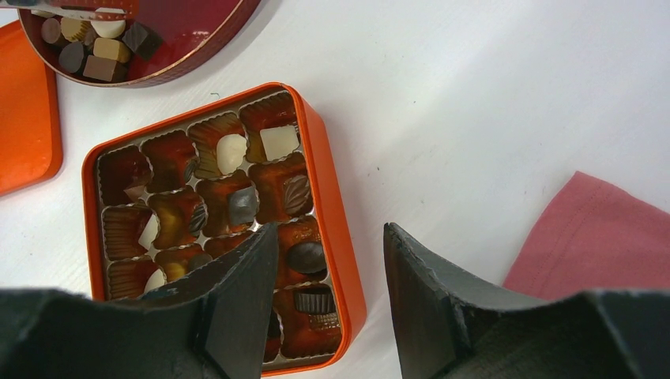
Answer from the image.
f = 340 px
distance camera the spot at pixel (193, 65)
Its depth is about 305 millimetres.
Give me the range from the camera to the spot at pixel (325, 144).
Roughly 258 millimetres from the viewpoint.
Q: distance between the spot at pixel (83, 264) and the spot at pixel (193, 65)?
Straight line: 217 millimetres.
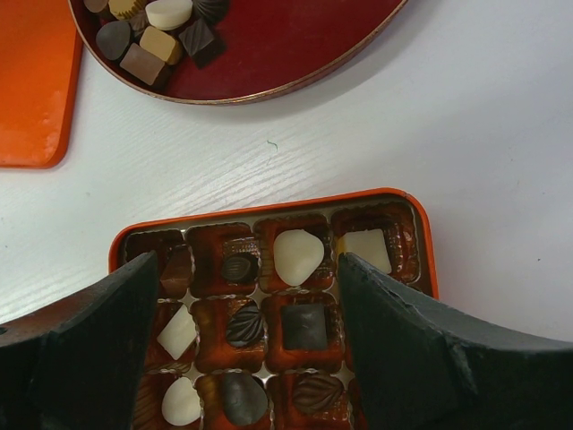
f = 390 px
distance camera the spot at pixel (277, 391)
Its depth is about 230 millimetres.
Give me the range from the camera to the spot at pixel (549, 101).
Roughly 242 millimetres from the viewpoint.
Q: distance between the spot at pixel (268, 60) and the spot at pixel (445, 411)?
Straight line: 259 millimetres.
